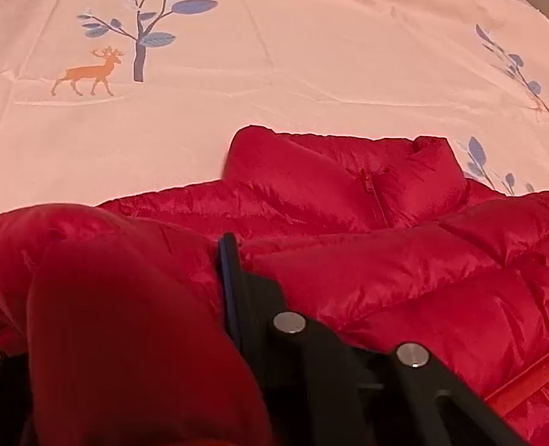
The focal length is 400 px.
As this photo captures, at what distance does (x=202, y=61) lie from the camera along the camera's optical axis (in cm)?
34.1

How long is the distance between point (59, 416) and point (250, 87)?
1.055 feet

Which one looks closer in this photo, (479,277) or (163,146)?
(479,277)

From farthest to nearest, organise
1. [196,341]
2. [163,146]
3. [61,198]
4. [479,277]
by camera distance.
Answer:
1. [163,146]
2. [61,198]
3. [479,277]
4. [196,341]

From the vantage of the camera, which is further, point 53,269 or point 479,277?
point 479,277

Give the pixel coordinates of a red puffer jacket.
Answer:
(432, 244)

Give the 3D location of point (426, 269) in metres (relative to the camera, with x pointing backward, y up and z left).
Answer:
(-0.129, -0.017, -0.052)

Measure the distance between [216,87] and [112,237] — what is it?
263 millimetres

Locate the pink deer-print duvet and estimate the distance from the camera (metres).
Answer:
[137, 15], 0.360 metres

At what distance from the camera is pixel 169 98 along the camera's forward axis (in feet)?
0.992

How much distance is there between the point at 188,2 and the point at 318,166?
290 millimetres

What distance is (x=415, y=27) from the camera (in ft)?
1.671

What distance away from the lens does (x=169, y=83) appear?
1.025 feet

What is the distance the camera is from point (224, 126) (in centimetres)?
30.1

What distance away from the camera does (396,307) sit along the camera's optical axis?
121mm

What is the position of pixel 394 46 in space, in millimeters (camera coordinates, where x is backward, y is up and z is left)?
(-459, 215, -163)

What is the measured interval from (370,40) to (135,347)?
0.481 meters

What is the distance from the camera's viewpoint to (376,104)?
1.226 feet

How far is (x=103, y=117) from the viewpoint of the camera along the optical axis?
272 millimetres
